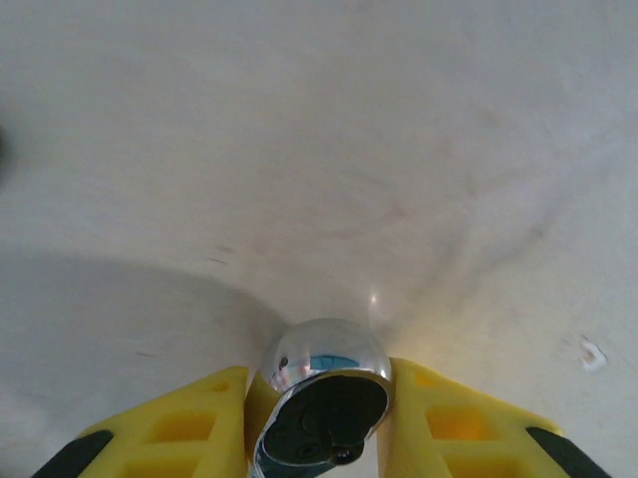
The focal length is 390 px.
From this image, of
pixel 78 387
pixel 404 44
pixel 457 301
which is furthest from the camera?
pixel 78 387

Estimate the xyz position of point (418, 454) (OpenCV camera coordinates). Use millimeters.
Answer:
(15, 31, 56)

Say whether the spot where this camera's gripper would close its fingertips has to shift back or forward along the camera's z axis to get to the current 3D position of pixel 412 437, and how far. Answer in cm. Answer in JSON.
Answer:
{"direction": "back", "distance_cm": 3.2}

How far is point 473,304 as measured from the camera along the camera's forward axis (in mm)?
87

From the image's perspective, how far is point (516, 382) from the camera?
96 mm

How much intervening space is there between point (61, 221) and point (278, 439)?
0.067 metres

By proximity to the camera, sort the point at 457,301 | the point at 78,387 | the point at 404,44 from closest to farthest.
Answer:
1. the point at 404,44
2. the point at 457,301
3. the point at 78,387

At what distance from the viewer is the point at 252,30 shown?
0.217 feet

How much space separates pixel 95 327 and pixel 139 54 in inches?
2.65

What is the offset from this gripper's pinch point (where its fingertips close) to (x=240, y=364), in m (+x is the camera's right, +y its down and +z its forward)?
(-0.019, -0.003, 0.008)

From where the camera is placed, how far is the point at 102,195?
0.270ft

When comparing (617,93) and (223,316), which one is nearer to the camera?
(617,93)

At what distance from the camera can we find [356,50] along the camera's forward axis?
0.218 feet

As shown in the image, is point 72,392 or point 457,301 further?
point 72,392

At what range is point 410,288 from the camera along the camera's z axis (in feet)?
0.284

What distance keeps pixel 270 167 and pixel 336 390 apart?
0.046 metres

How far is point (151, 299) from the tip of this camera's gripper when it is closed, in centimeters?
4.5

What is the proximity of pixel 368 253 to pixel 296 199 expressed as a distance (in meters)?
0.019

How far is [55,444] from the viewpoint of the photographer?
0.401ft

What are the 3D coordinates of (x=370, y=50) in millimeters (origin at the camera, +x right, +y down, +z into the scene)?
(10, -32, 66)

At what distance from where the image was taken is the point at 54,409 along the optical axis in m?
0.115

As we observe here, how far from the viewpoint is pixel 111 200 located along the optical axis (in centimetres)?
8.3

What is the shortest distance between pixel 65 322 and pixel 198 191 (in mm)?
54

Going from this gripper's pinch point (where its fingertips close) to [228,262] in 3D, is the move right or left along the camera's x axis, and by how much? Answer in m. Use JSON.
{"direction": "left", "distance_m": 0.020}

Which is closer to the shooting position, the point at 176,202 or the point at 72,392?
the point at 176,202

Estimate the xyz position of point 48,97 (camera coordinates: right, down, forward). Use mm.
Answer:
(-51, -27, 74)
